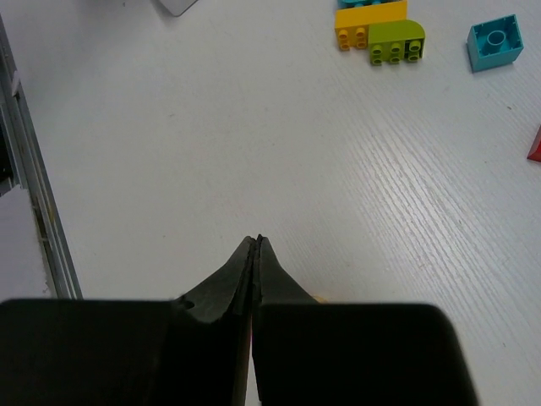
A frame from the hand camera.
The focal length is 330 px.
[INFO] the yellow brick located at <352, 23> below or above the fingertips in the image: Above
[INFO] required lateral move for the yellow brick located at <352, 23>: Right
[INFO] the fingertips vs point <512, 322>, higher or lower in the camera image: Higher
